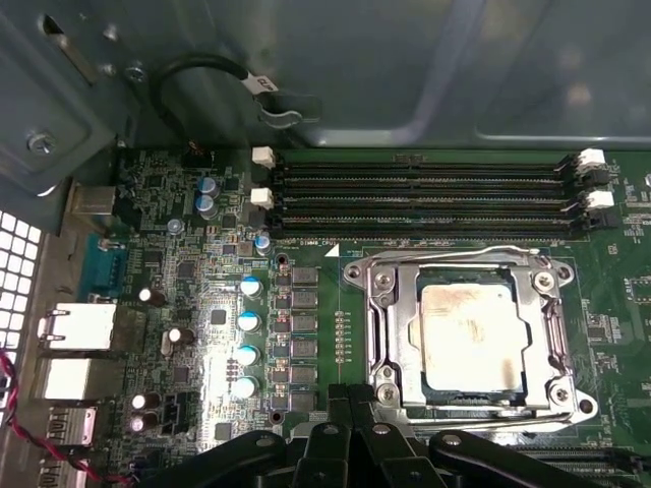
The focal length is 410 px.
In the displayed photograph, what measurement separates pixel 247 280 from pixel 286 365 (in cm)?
3.9

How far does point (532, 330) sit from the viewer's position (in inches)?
6.55

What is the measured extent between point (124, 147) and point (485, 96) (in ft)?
0.56

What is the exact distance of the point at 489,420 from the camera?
0.527 feet

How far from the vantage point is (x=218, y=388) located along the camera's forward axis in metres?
0.17

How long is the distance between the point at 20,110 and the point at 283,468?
0.12m

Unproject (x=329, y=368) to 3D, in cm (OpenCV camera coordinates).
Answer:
(0.3, 5.0, 16.9)

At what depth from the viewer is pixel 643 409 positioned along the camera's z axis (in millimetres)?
165

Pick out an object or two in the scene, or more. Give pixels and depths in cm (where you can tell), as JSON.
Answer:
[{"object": "thin wire lever", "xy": [458, 254]}, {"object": "cpu cover", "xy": [392, 324], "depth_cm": 16.9}]

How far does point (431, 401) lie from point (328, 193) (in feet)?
0.33

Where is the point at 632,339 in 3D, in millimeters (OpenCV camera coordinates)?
(134, 39, 172)

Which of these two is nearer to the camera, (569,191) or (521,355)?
(521,355)

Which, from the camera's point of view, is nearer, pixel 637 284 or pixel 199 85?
pixel 199 85

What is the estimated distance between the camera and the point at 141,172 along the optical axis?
195mm

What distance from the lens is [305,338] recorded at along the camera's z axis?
0.17 metres

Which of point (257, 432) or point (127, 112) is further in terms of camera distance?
point (127, 112)

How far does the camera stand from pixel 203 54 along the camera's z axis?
0.467 ft

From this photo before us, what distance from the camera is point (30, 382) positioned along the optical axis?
5.47 inches
